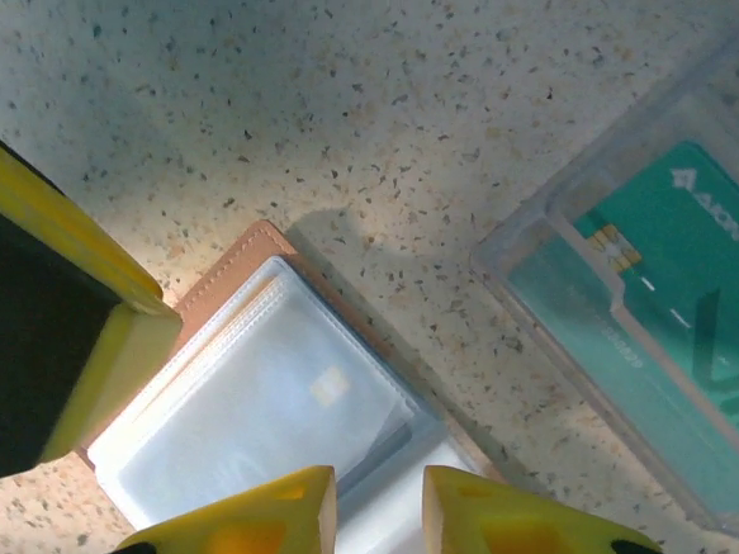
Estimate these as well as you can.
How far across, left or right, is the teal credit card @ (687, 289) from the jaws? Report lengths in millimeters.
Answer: 68 mm to the right.
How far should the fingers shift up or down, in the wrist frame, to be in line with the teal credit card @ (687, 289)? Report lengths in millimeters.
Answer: 27 mm up.
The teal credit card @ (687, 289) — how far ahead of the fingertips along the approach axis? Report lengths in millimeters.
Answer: Approx. 32 mm.
